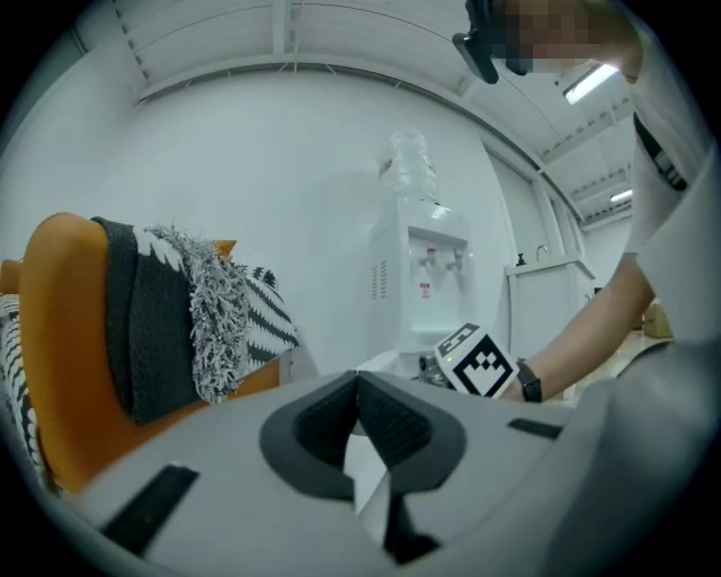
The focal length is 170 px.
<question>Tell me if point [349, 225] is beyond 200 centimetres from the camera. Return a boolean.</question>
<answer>False</answer>
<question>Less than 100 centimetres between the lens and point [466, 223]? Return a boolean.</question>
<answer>True</answer>
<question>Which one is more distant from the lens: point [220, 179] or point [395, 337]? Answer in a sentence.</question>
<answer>Point [220, 179] is the more distant one.</answer>
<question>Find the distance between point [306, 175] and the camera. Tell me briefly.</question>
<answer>Looks like 74.8 centimetres.</answer>
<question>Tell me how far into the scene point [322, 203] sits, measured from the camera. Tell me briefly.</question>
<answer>About 74.4 centimetres.</answer>
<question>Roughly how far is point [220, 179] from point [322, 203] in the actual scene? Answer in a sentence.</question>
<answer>I get 58.4 centimetres.</answer>
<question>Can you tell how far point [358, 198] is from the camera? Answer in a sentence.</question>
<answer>I'd estimate 78.6 centimetres.</answer>
